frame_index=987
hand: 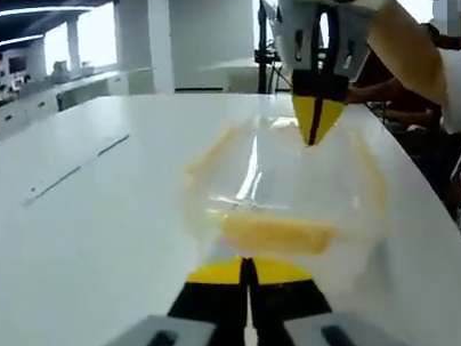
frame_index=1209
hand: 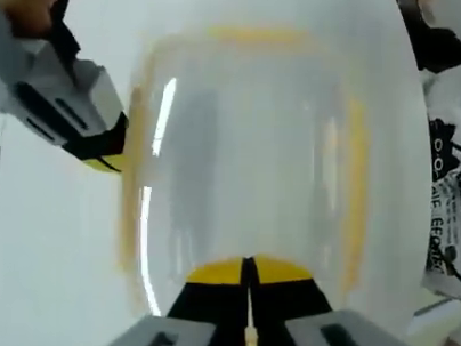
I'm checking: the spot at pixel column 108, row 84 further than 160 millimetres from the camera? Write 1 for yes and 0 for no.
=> 0
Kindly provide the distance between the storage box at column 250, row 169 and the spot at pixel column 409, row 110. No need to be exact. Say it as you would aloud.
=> one hundred eighty-seven millimetres
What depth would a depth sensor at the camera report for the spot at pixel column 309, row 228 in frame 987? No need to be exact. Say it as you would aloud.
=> two hundred thirty-eight millimetres
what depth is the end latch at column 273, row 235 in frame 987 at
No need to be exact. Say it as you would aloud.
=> two hundred thirty-five millimetres
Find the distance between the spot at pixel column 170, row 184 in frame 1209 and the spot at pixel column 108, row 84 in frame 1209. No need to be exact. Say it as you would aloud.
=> one hundred fourteen millimetres
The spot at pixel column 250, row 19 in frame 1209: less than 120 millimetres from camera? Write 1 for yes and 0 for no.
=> 0
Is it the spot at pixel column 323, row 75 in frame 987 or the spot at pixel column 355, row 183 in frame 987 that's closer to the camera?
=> the spot at pixel column 323, row 75 in frame 987
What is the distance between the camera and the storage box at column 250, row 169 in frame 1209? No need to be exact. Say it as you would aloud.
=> two hundred ten millimetres
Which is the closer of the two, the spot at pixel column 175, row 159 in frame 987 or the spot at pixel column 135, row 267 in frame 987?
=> the spot at pixel column 135, row 267 in frame 987
